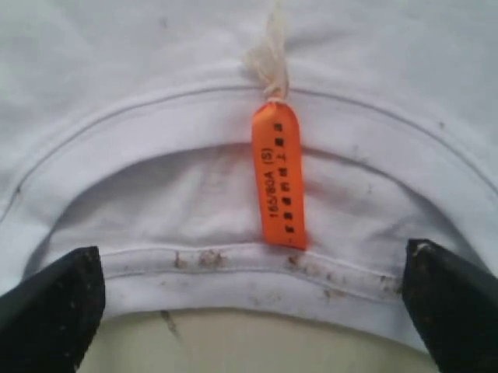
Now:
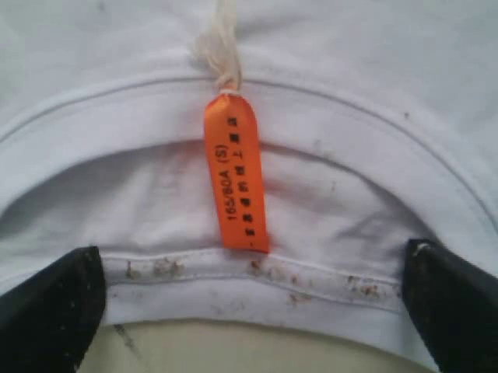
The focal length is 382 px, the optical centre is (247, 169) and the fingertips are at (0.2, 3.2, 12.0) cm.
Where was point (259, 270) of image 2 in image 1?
[296, 266]
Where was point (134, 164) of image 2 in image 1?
[186, 163]
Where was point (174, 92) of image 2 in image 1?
[226, 100]
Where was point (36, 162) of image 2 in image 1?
[100, 160]
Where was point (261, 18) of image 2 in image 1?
[310, 32]
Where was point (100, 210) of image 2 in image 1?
[154, 204]
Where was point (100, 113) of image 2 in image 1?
[158, 117]
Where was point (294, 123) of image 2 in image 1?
[335, 130]
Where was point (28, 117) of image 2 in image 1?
[94, 119]
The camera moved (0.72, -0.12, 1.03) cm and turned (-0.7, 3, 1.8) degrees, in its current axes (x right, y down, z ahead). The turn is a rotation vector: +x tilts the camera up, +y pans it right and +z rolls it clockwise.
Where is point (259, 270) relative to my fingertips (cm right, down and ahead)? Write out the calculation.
In image 1: (296, 266)
Lens distortion: small
Corrected for the turn = (296, 266) rotated by (0.7, -3, -1.8) degrees = (279, 259)
Disparity in x = 279 - 259 = 20 px
Pixels from centre = 279 - 247 = 32 px
Depth = (focal length · move right - pixels from centre · move ahead) / disparity = (382 · 0.72 - 32 · 1.03) / 20 = (275.04 - 32.96) / 20 = 242.08 / 20 = 12.1 cm
Right of the camera = (x - centre x) · depth / focal length = (259 - 247) · 12.1 / 382 = 0.4 cm
Down from the camera = (y - centre y) · depth / focal length = (270 - 169) · 12.1 / 382 = 3.2 cm
From the fingertips = (right, down, depth) - fingertips = (0.4, 3.2, 12.1) - (0.2, 3.2, 12.0) = (0.2, 0.0, 0.1) cm
Between the fingers? yes
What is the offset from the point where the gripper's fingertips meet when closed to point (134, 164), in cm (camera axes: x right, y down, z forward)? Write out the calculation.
In image 1: (186, 163)
Lens distortion: small
Corrected for the turn = (186, 163) rotated by (0.7, -3, -1.8) degrees = (165, 161)
Disparity in x = 165 - 134 = 31 px
Pixels from centre = 165 - 247 = -82 px
Depth = (focal length · move right - pixels from centre · move ahead) / disparity = (382 · 0.72 - (-82) · 1.03) / 31 = (275.04 - (-84.46)) / 31 = 359.5 / 31 = 11.6 cm
Right of the camera = (x - centre x) · depth / focal length = (134 - 247) · 11.6 / 382 = -3.4 cm
Down from the camera = (y - centre y) · depth / focal length = (164 - 169) · 11.6 / 382 = -0.2 cm
From the fingertips = (right, down, depth) - fingertips = (-3.4, -0.2, 11.6) - (0.2, 3.2, 12.0) = (-3.6, -3.4, -0.4) cm
Between the fingers? no
